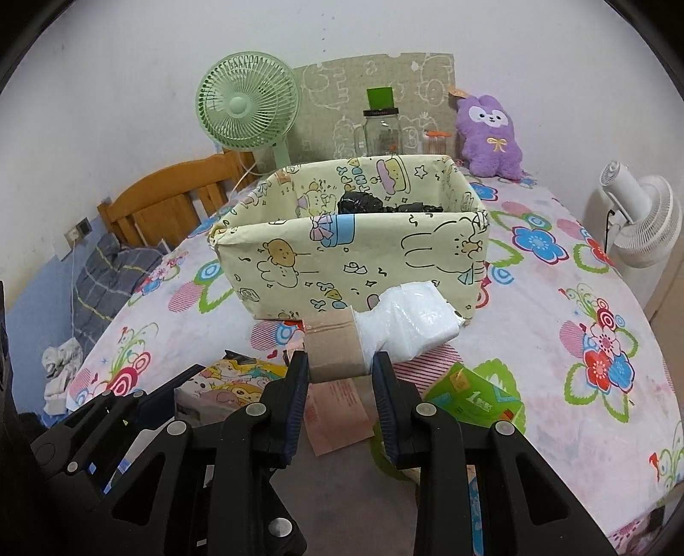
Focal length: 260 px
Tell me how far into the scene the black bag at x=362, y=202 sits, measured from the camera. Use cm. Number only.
23.2
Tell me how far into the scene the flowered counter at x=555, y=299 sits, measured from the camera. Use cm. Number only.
19.1
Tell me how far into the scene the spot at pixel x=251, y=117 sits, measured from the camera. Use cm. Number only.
38.5
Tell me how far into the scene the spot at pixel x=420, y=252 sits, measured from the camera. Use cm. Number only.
15.5
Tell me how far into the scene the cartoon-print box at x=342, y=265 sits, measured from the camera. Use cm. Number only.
17.4
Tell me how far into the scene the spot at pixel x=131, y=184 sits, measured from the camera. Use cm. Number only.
76.3
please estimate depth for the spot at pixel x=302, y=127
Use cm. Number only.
58.5
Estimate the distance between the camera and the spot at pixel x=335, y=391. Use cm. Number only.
16.7
